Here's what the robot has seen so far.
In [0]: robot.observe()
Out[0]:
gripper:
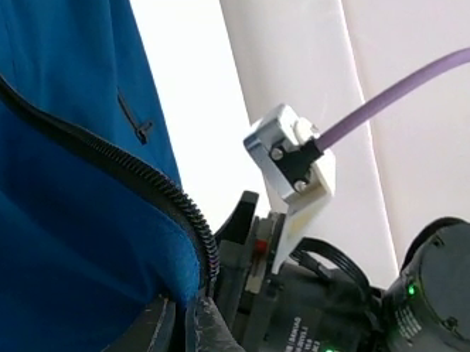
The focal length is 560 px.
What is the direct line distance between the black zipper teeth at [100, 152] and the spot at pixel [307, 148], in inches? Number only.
4.9
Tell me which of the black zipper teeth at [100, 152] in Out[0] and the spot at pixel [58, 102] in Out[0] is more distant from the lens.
spot at pixel [58, 102] in Out[0]
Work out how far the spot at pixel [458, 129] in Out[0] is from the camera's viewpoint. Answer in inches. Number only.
28.7
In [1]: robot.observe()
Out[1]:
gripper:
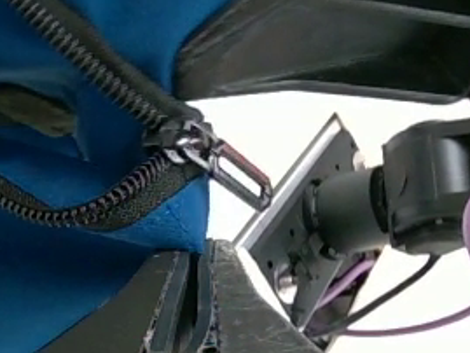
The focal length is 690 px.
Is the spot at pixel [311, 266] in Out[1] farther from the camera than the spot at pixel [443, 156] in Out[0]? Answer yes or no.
No.
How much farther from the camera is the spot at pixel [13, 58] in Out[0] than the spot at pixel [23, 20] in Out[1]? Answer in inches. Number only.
6.7
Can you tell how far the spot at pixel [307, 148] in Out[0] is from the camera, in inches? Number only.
10.7
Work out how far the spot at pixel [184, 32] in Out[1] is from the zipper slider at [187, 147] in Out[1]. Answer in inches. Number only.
0.9
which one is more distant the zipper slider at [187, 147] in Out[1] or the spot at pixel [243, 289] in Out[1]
zipper slider at [187, 147] in Out[1]
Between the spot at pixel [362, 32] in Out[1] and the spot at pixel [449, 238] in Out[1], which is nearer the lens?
spot at pixel [362, 32] in Out[1]
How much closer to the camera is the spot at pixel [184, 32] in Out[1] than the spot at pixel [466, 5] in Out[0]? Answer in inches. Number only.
22.6
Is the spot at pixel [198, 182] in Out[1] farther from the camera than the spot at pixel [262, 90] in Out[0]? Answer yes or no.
No.
